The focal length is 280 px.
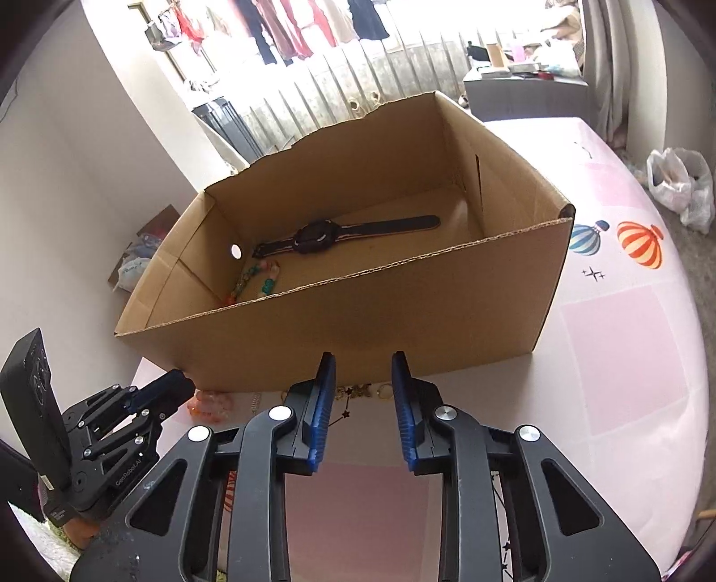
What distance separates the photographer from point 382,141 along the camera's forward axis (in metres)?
0.273

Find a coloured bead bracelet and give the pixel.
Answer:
(263,280)

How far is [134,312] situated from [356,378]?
9.10 inches

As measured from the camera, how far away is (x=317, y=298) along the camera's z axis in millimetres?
114

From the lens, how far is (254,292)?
32.5 centimetres

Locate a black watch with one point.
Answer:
(322, 237)

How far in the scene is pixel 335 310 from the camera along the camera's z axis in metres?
0.121

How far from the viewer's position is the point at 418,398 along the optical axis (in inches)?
3.34

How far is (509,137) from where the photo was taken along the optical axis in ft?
1.095

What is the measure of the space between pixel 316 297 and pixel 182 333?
0.105 meters

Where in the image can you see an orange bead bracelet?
(210,405)

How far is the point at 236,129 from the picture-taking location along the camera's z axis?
4.384 feet

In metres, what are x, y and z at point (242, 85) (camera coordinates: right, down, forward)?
(-0.923, -1.585, 1.484)

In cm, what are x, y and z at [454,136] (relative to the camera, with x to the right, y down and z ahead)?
(9.0, -15.2, 22.3)

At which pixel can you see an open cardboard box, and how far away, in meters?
(358, 322), 0.127 meters

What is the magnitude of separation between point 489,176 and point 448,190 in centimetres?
14.2

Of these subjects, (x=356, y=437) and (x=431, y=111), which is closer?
(x=356, y=437)

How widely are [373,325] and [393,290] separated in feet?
0.088

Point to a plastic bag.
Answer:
(680,188)

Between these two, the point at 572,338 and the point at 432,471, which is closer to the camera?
the point at 432,471

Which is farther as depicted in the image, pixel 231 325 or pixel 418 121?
pixel 418 121

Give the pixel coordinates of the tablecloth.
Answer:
[626, 340]

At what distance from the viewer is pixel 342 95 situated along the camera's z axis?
5.442ft
